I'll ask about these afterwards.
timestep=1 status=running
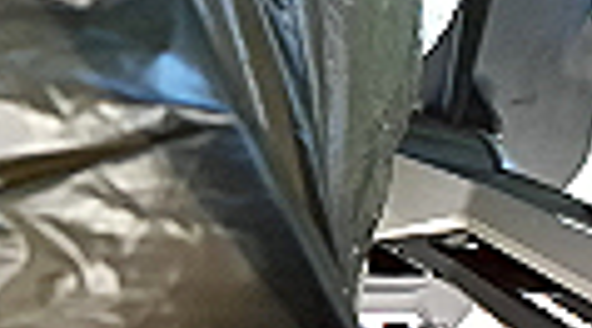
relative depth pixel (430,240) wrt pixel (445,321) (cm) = -24.7
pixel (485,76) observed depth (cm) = 52.0
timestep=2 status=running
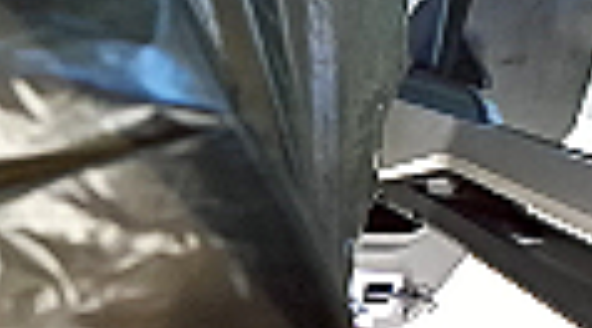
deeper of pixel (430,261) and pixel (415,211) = pixel (430,261)
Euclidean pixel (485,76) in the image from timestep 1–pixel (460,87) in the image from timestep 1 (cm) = 3.0
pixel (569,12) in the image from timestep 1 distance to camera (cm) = 55.0
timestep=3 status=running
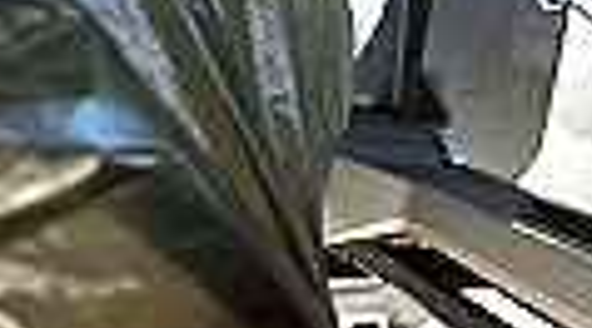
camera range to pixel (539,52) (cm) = 58.8
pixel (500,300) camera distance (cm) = 27.5
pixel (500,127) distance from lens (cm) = 58.5
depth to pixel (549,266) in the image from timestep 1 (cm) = 25.1
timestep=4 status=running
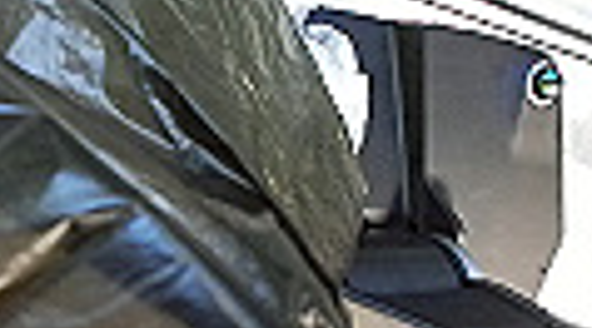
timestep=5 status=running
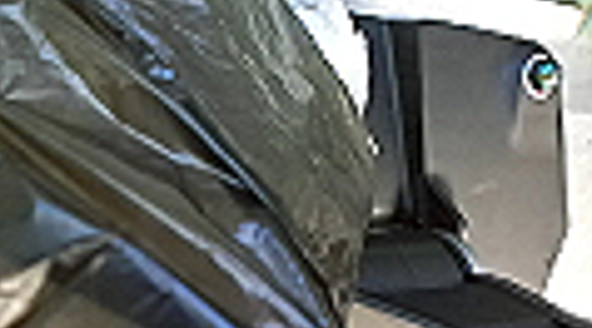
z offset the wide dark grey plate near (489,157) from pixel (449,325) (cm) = 24.8
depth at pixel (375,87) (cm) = 55.3
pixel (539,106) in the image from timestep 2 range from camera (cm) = 57.8
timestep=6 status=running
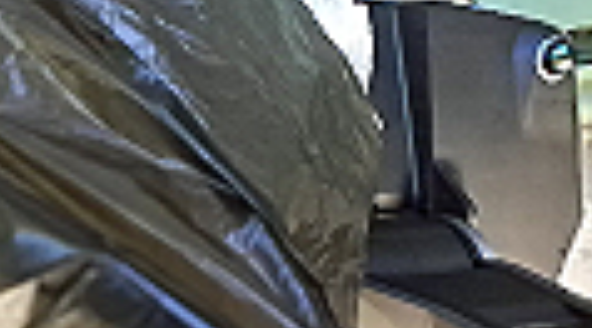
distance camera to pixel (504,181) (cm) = 54.9
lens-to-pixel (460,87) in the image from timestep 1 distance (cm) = 51.7
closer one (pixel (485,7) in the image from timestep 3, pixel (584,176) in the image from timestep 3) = pixel (485,7) in the image from timestep 3
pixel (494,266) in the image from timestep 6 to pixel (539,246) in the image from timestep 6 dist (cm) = 21.1
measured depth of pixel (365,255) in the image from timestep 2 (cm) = 50.9
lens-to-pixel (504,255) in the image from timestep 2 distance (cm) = 25.5
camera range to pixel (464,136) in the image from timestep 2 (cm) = 28.2
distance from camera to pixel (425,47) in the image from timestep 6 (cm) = 52.1
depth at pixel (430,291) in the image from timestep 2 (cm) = 57.1
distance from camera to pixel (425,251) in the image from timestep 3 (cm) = 32.5
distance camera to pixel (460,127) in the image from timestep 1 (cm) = 45.5
